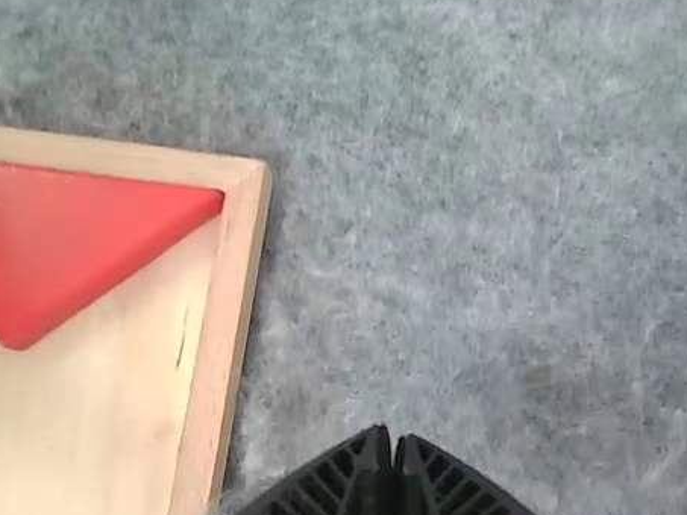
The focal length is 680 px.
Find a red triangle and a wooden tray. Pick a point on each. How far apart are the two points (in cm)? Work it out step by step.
Red triangle: pixel (40, 240), depth ≈ 18.0 cm
Wooden tray: pixel (87, 436), depth ≈ 18.1 cm
Offset in the image plane ≈ 5.3 cm
Depth offset = 18.1 − 18.0 = 0.1 cm
Total distance = √(offset in the image plane² + depth offset²) = √(5.3² + 0.1²) = 5.3 cm
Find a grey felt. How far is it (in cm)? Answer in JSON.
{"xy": [592, 237], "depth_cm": 19.5}
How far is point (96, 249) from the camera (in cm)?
18.0
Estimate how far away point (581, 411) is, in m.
0.19
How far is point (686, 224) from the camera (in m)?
0.20
